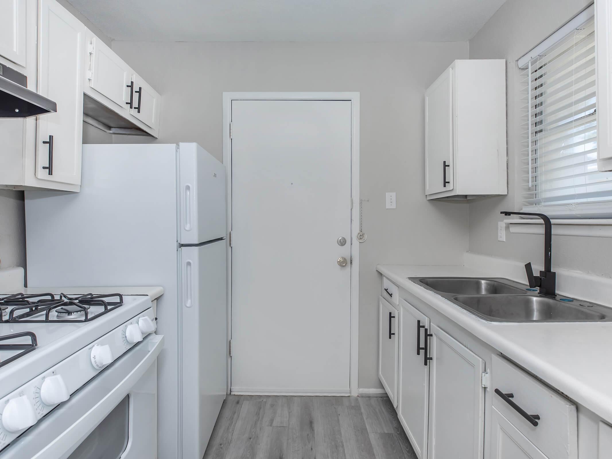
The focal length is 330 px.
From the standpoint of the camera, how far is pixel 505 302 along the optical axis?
55.5 inches

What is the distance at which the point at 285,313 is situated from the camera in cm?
233

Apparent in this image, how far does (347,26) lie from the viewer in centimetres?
213

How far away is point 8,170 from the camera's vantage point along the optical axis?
121cm

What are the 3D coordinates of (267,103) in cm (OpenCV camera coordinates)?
(-27, -89, 232)

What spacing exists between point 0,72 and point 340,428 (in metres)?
2.24

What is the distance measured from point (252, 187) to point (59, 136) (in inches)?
45.6

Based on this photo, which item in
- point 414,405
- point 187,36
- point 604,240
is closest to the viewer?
point 604,240

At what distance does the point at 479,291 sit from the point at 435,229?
645 mm

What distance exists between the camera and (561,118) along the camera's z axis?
4.98 feet

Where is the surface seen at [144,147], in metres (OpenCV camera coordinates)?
(-0.77, -0.39, 1.56)

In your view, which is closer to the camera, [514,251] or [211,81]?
[514,251]

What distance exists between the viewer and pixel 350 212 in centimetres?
234

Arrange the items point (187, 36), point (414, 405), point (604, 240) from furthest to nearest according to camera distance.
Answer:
point (187, 36), point (414, 405), point (604, 240)

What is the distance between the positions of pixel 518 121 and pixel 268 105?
5.03 feet

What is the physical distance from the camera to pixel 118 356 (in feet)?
3.30

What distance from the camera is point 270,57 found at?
91.6 inches

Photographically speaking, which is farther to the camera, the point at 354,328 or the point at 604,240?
the point at 354,328

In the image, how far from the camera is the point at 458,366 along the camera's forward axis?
46.2 inches

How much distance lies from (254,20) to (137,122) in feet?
3.18

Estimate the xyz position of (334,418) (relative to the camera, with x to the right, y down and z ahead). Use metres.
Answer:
(0.18, 1.18, 2.05)

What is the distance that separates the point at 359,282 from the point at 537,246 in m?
1.09
